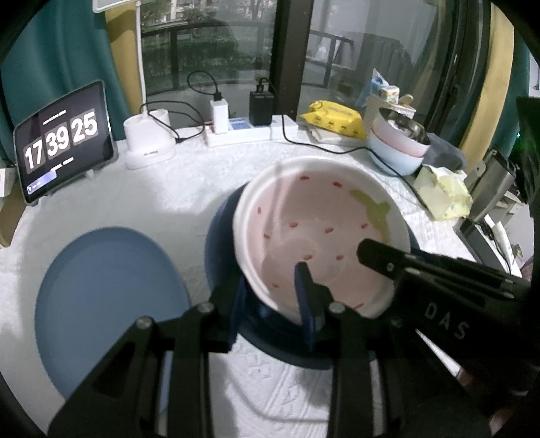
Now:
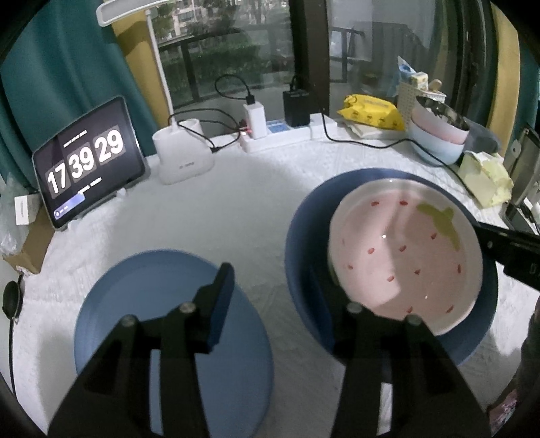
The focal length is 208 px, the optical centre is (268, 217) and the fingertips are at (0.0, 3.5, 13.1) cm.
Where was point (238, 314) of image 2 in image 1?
[173, 294]
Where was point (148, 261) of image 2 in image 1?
[104, 238]
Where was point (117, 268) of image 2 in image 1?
[76, 243]
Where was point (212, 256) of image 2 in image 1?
[160, 238]
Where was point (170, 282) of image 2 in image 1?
[120, 258]
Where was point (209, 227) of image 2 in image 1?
[161, 213]
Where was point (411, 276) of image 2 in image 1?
[332, 259]
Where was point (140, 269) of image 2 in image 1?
[96, 244]
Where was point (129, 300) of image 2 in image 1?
[84, 272]
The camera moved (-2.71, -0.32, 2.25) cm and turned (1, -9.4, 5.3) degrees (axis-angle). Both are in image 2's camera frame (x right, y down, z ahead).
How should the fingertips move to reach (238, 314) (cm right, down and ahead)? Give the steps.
Match in image 1: (173, 294)
Lens distortion: too large to triangulate
Depth by eye ≈ 14.0 cm
Right of the camera ≈ -2.2 cm
Down from the camera ≈ 7.1 cm
Offset = (right, down, depth) - fingertips = (-2.2, 7.1, 14.0) - (0.0, 3.5, 13.1) = (-2.2, 3.6, 0.9) cm
Between the fingers? no
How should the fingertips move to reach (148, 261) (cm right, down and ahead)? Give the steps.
Match in image 1: (104, 238)
Lens distortion: too large to triangulate
Depth by eye ≈ 17.3 cm
Right of the camera ≈ -11.6 cm
Down from the camera ≈ 4.3 cm
Offset = (right, down, depth) - fingertips = (-11.6, 4.3, 17.3) - (0.0, 3.5, 13.1) = (-11.6, 0.8, 4.2) cm
Between the fingers? no
